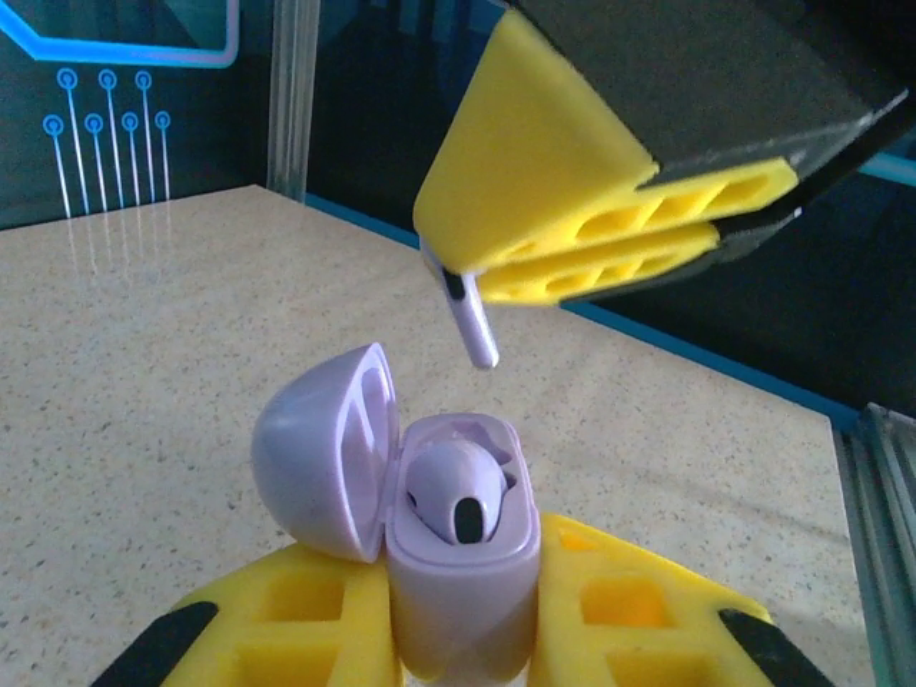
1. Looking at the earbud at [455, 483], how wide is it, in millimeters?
13 mm
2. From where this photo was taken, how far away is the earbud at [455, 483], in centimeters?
6.9 cm
